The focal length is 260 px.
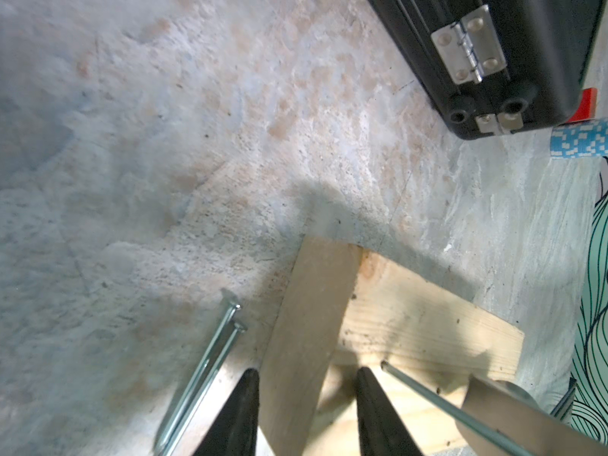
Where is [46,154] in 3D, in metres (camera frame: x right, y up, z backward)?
(-0.071, 0.019, -0.072)

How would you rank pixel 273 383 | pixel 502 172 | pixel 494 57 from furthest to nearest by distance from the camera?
pixel 502 172 > pixel 494 57 > pixel 273 383

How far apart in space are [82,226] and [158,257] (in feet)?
0.073

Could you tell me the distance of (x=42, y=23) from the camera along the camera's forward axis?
0.069 m

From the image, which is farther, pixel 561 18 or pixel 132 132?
pixel 561 18

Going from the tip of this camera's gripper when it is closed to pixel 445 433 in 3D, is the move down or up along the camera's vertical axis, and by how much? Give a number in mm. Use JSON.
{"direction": "down", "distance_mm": 52}

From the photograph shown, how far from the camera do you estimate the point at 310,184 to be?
119 mm

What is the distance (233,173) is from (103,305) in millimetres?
59

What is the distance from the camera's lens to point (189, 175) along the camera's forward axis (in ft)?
0.300

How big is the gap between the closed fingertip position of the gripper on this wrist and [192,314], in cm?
4.8

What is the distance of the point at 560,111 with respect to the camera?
0.140 metres

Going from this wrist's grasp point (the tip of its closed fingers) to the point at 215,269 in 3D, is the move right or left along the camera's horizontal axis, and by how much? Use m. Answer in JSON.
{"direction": "left", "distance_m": 0.035}

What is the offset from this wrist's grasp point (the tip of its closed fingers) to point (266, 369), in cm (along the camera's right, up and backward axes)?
(-1.7, -0.4, -1.4)

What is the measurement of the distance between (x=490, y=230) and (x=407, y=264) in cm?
12.2

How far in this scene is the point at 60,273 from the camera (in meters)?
0.075

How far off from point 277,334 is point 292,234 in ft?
0.137

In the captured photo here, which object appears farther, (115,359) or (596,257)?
(596,257)

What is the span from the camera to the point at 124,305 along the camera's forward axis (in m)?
0.084

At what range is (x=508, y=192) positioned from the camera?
0.247 m

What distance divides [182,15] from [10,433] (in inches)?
5.10

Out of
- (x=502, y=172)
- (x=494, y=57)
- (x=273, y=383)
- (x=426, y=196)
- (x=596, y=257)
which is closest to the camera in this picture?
(x=273, y=383)

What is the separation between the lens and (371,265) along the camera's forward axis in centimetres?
9.2

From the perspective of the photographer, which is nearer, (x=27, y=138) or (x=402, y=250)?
(x=27, y=138)

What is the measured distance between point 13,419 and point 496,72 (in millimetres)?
234

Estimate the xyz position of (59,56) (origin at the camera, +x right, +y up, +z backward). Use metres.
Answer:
(-0.067, 0.044, -0.071)

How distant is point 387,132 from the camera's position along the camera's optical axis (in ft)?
0.477

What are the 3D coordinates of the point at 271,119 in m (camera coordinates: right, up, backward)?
(-0.013, 0.042, -0.106)
